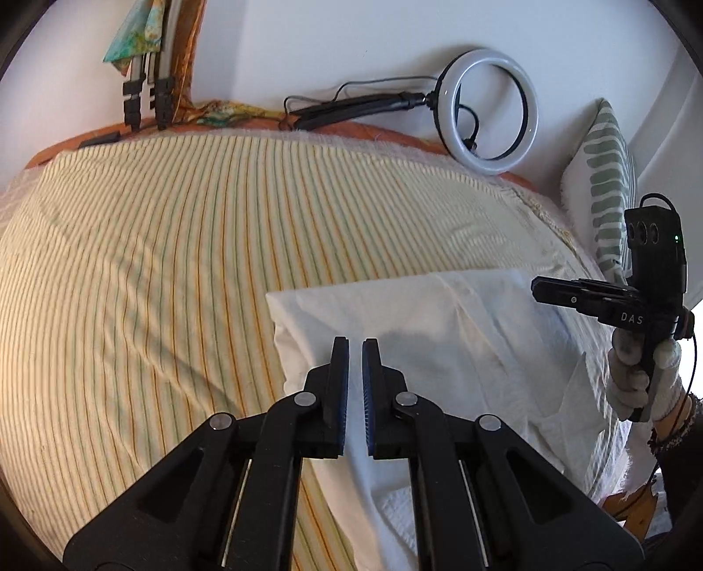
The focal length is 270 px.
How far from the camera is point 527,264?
0.933 feet

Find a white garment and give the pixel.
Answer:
(444, 333)

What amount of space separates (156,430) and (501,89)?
0.628 metres

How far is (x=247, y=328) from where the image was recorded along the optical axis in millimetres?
136

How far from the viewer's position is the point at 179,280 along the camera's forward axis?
136mm

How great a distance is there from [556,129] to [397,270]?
25.34 inches

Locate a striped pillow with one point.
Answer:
(606,193)

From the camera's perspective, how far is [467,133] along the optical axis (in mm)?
422

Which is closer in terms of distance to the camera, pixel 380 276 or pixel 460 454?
pixel 460 454

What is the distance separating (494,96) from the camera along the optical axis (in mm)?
365

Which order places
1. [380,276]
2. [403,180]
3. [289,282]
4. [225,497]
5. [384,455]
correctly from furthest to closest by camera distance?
[403,180], [380,276], [289,282], [384,455], [225,497]

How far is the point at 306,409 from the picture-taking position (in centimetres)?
7.1

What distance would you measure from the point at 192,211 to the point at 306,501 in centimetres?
19.8

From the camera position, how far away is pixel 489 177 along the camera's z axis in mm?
426

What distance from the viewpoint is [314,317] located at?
0.140 metres

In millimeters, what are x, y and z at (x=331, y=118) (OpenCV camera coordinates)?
(-32, -215, 302)

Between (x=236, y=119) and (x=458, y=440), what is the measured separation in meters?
0.376

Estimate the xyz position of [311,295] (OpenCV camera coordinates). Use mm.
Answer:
(-25, 6, 149)

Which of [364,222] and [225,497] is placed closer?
[225,497]

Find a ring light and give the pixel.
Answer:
(491, 117)

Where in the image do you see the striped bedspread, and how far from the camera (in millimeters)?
[154,272], 132 millimeters
